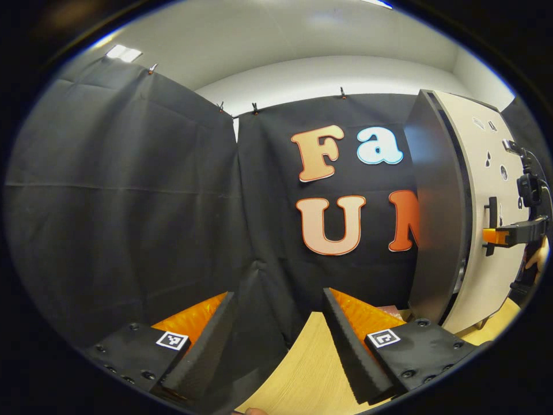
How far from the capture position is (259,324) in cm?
80.2

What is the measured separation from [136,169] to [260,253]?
28.44 inches

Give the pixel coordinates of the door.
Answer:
[491, 277]

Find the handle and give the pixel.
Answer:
(492, 210)

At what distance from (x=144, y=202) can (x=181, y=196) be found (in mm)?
159

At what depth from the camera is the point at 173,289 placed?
19.63 inches

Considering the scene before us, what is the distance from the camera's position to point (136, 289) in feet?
1.235

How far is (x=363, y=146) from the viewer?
790 mm

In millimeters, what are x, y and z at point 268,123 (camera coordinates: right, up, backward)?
(-46, 568, -987)

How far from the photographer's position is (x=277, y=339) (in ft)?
2.892

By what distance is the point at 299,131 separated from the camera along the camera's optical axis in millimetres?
922

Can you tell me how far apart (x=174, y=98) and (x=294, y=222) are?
888mm

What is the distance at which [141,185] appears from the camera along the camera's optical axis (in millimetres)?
469

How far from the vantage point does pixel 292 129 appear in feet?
3.070

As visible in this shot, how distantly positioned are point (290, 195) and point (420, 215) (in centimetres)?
62.5

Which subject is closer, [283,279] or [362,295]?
[362,295]

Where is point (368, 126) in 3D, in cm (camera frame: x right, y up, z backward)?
(47.2, 47.5, -78.0)

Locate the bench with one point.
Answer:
[307, 369]

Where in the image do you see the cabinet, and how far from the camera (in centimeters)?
(434, 212), 42.7 centimeters
